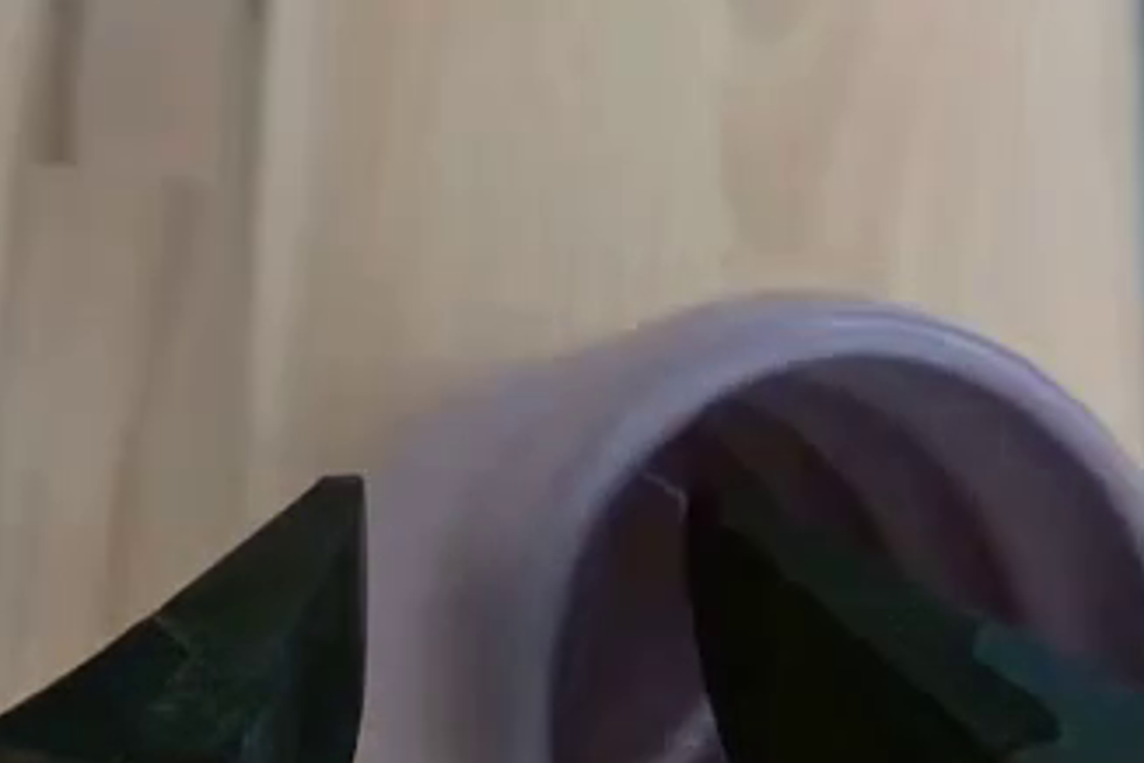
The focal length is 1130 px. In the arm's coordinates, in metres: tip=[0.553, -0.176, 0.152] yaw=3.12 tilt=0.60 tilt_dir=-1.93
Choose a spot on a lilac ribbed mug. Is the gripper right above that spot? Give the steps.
Lilac ribbed mug: pixel (1012, 488)
Spot straight below the gripper: (543, 512)
Offset right in the image ~ 0.056 m
Offset up in the image ~ 0.003 m
Image right, in the arm's axes = (cos(yaw), sin(yaw)) = (cos(3.12), sin(3.12)) = (-1.000, 0.022)
Image up, in the arm's axes = (-sin(yaw), cos(yaw)) = (-0.022, -1.000)
Move = offset right * image right + offset up * image up = 0.056 * (-1.000, 0.022) + 0.003 * (-0.022, -1.000) = (-0.056, -0.002) m
Goal = tip + move = (0.553, -0.176) + (-0.056, -0.002) = (0.497, -0.178) m
Length of the move = sqrt((-0.056)**2 + (-0.002)**2) = 0.056 m
Lined up (within 0.02 m)? 0.056 >= 0.02, so no
